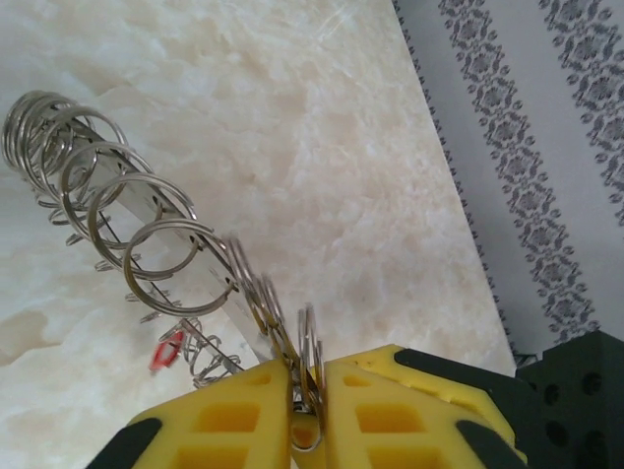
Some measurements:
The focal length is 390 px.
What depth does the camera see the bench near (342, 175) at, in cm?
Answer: 45.5 cm.
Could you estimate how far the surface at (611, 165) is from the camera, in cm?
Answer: 54.1 cm.
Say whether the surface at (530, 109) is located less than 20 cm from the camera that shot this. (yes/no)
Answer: No.
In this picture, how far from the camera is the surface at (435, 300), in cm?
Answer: 51.3 cm.
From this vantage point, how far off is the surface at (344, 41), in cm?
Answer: 52.9 cm.
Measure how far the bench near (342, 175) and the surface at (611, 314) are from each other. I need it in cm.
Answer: 46.0 cm.
